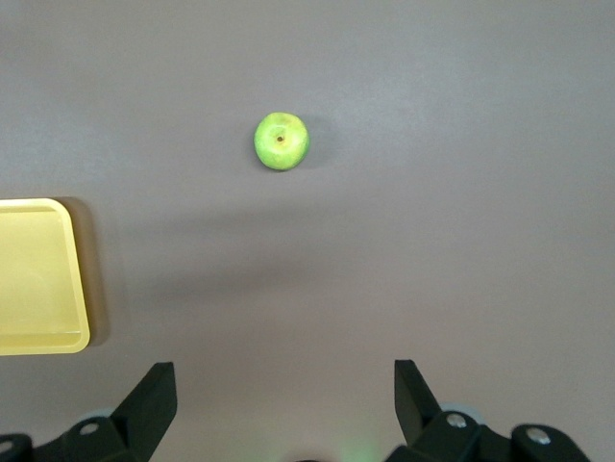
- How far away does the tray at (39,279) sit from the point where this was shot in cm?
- 62.8 cm from the camera.
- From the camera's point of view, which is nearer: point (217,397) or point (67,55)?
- Point (67,55) is closer to the camera.
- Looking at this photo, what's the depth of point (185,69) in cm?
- The depth is 55.9 cm.
